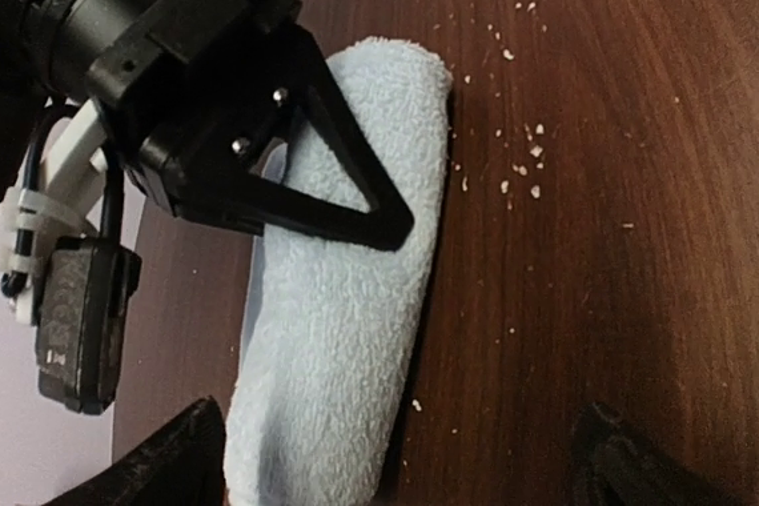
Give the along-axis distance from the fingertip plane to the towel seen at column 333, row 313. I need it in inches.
1.9 in in the pointing direction.

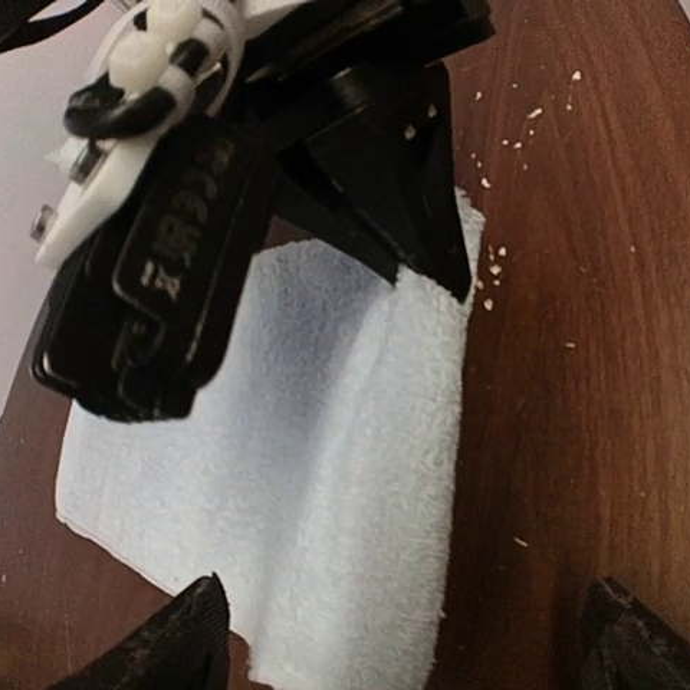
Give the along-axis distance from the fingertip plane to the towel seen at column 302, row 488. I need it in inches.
2.9 in in the pointing direction.

